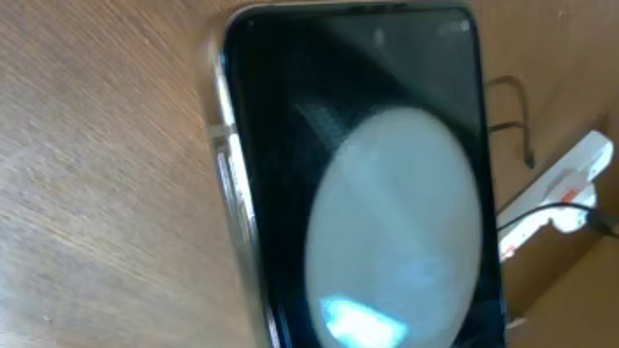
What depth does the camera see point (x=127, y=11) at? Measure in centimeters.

24.6 centimeters

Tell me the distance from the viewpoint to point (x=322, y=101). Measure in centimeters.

9.3 centimeters

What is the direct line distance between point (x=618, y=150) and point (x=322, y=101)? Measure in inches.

28.2 inches

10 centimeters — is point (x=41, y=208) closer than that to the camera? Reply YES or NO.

NO

